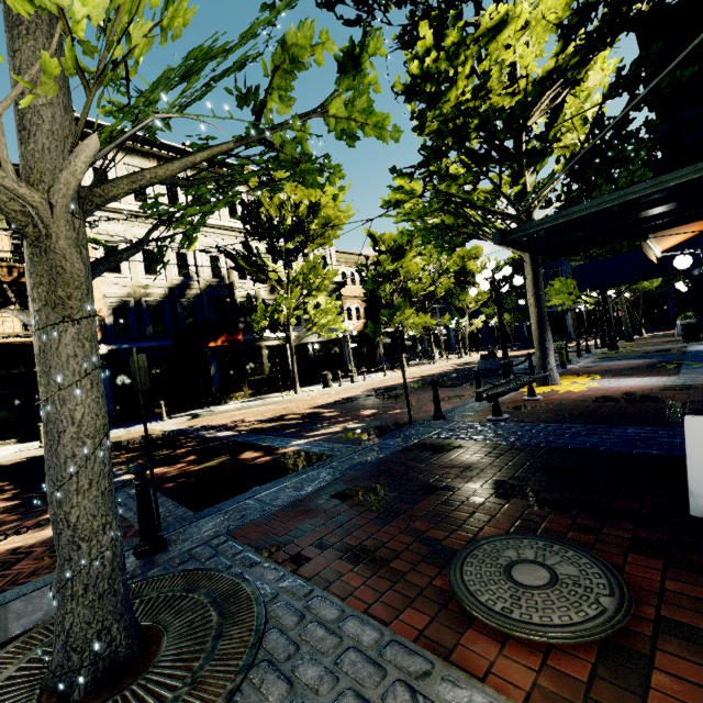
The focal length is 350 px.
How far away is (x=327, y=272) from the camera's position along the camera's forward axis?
18.8 m

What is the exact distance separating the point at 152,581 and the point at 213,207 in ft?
11.0

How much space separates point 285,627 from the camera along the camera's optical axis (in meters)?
2.21

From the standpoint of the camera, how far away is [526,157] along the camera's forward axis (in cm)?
699

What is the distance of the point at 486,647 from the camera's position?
6.20ft

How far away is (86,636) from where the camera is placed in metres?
1.97

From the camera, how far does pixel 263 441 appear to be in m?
8.68

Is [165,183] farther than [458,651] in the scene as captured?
Yes

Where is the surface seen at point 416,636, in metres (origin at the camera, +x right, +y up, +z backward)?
(0.38, -1.65, -2.04)

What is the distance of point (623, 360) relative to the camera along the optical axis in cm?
1285

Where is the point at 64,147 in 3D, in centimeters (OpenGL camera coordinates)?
(-169, 120, -207)

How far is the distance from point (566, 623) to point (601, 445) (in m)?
3.42

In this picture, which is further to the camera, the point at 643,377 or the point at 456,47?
the point at 643,377

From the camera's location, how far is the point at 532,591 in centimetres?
217

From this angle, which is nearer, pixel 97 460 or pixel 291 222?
pixel 97 460

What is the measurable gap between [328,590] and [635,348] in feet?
63.6

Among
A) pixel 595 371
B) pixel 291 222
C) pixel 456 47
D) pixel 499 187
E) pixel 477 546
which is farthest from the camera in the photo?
pixel 291 222

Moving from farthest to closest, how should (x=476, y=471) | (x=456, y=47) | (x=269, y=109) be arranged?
(x=456, y=47), (x=476, y=471), (x=269, y=109)

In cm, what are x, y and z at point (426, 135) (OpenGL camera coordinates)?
(156, 447, -728)

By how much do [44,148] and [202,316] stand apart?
18738mm

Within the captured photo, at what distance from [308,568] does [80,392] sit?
2.11m

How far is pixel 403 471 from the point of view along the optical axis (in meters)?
4.75

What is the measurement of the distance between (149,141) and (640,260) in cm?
2313
